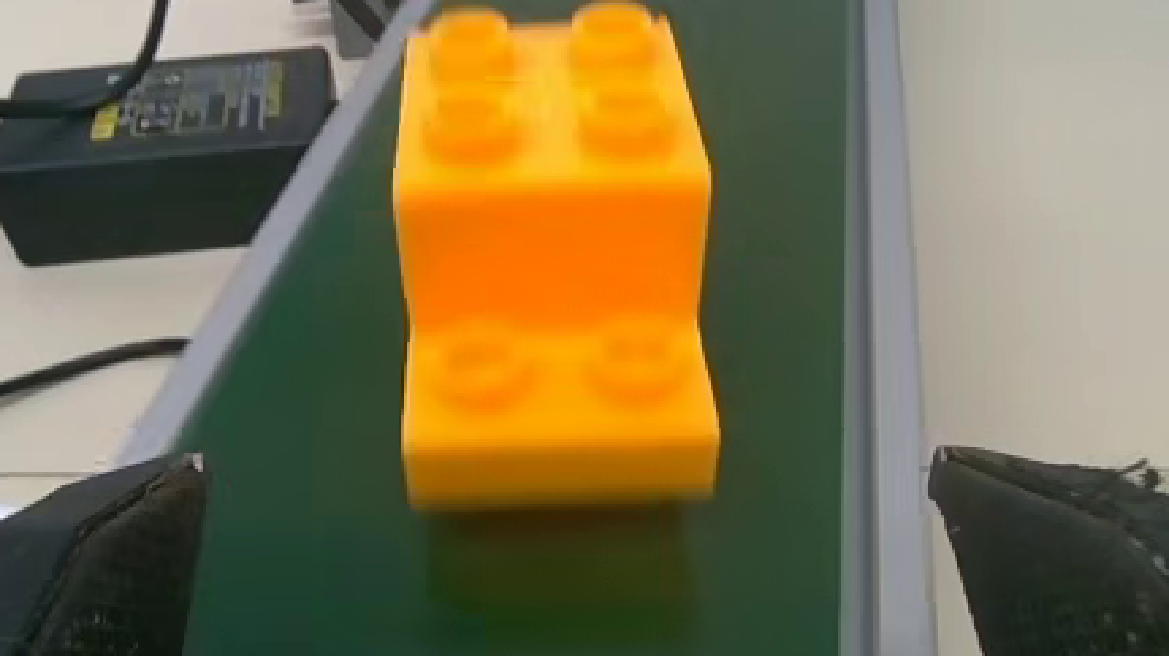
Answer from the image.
- the yellow-orange stepped block - width (millimetres): 34
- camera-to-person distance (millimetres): no person visible
